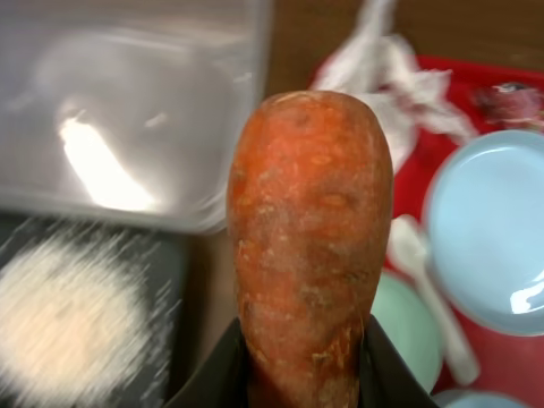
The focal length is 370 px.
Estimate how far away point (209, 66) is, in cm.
34.6
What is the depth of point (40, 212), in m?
0.320
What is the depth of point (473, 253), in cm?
34.1
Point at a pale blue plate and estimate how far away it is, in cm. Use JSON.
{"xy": [521, 211], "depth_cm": 35.0}
